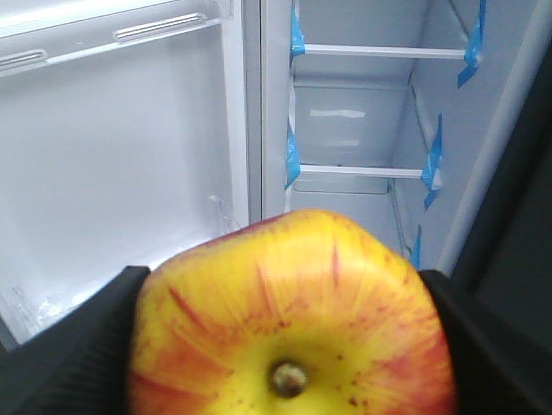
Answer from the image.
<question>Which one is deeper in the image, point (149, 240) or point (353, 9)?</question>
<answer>point (353, 9)</answer>
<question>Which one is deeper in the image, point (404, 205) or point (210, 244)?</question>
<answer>point (404, 205)</answer>
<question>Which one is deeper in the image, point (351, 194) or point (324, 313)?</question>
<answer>point (351, 194)</answer>
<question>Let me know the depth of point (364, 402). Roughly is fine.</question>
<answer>9 centimeters</answer>
